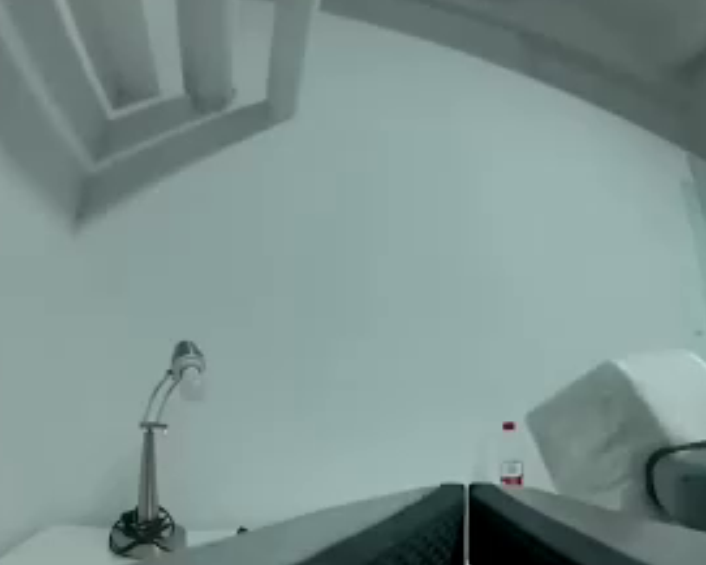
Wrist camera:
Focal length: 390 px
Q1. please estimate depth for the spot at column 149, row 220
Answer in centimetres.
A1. Depth: 103.0 cm.

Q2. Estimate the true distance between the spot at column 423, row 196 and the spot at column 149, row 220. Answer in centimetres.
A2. I get 77.4 cm.

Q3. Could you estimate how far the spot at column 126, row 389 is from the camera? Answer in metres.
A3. It's roughly 0.908 m from the lens.

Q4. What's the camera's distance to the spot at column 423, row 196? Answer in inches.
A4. The depth is 47.3 in.

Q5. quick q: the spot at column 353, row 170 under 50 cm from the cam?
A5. no

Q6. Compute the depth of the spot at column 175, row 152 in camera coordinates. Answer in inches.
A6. 43.1 in from the camera.

